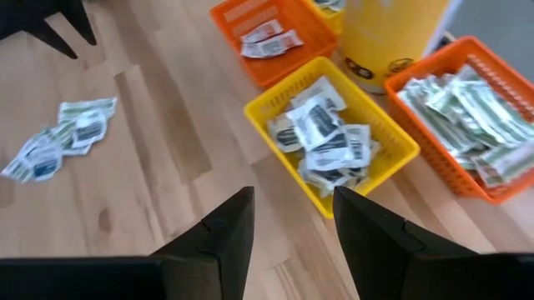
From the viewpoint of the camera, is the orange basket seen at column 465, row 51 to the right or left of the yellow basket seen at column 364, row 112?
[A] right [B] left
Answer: [A]
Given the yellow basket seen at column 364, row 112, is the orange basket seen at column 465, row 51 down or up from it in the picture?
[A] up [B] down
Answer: [A]
